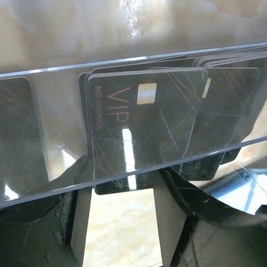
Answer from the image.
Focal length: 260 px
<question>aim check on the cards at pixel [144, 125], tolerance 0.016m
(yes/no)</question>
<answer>no</answer>
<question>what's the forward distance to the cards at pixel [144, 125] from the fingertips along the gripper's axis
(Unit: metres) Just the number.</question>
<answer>0.005</answer>
